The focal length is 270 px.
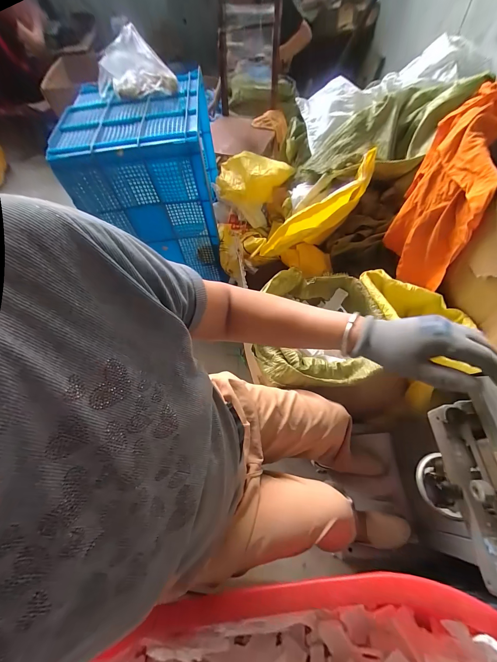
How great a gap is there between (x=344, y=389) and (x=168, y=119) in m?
1.10

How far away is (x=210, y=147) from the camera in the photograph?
123.4 cm

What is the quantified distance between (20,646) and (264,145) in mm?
1798

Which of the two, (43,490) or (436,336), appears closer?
(43,490)

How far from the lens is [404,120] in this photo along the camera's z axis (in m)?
1.08

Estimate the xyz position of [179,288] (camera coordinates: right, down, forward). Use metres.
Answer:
(-0.076, -0.046, 0.294)

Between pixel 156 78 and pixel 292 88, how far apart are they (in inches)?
42.83

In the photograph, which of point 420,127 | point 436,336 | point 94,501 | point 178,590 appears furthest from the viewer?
point 420,127

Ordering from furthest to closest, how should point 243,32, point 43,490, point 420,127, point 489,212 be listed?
1. point 243,32
2. point 420,127
3. point 489,212
4. point 43,490

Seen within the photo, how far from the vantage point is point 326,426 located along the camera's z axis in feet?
2.00

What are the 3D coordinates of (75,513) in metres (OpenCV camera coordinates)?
(-0.122, 0.129, 0.189)

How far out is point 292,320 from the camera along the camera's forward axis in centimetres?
36.7

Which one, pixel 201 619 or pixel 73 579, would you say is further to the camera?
pixel 201 619

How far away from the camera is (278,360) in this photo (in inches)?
27.37

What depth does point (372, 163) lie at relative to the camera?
893 mm

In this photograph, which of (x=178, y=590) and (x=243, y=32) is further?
(x=243, y=32)

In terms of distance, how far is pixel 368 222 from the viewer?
1060mm

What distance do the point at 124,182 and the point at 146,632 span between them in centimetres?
114.5

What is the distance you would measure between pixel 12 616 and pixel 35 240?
0.24m

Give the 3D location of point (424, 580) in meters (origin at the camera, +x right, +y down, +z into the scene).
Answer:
(0.280, 0.398, 0.426)

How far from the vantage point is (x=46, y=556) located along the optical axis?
0.579 feet

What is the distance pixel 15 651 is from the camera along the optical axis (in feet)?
0.54

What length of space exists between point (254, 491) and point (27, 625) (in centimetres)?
40.1
